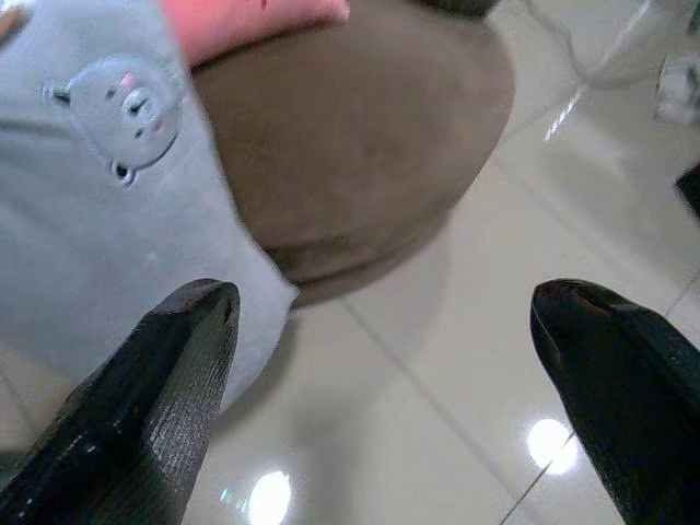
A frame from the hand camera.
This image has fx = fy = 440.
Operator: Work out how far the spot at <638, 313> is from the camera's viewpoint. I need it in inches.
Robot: approximately 3.0 in
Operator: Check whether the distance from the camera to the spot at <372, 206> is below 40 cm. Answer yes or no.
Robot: no
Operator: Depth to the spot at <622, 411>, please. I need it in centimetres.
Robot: approximately 7.3 cm
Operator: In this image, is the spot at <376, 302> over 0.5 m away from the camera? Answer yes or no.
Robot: yes
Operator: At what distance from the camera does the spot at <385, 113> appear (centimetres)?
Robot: approximately 61.7 cm
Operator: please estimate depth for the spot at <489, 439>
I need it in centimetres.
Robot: approximately 82.7 cm
